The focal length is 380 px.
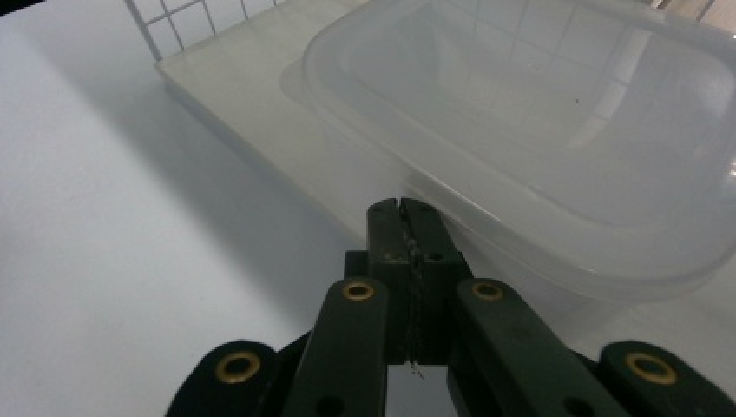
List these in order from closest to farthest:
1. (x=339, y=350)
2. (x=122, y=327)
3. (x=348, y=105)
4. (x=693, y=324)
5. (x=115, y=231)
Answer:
(x=339, y=350)
(x=348, y=105)
(x=693, y=324)
(x=122, y=327)
(x=115, y=231)

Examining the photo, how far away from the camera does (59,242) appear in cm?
17.5

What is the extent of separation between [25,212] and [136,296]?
84 mm

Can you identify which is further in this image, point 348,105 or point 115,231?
point 115,231

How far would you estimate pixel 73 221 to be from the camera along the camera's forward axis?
182 mm

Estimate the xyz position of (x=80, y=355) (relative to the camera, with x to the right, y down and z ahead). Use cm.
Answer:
(-11.2, 5.7, 14.6)

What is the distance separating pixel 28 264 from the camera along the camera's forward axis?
0.169 meters

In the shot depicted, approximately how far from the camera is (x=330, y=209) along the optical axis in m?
0.163

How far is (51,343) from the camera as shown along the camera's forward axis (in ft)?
0.488

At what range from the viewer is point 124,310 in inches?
6.15

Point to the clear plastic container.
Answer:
(558, 131)

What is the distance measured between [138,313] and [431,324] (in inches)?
5.30

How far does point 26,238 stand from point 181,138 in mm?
86

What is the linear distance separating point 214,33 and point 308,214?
0.176m

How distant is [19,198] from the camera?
19.0cm

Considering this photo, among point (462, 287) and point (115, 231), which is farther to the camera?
point (115, 231)

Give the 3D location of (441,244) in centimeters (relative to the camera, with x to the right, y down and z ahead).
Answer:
(1.6, 0.8, 8.3)

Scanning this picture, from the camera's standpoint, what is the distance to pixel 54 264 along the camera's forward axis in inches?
6.64
